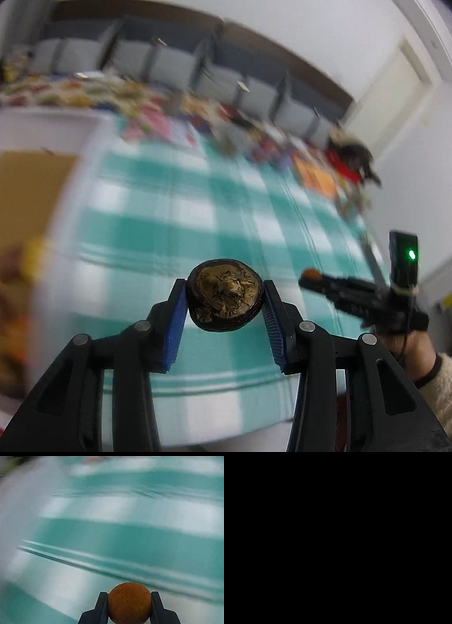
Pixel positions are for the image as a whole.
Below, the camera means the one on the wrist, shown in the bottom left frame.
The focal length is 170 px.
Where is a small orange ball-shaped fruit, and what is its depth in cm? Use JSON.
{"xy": [129, 608], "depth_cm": 10.1}
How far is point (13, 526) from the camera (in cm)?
38.8
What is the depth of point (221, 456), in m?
0.333
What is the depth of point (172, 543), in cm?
23.7
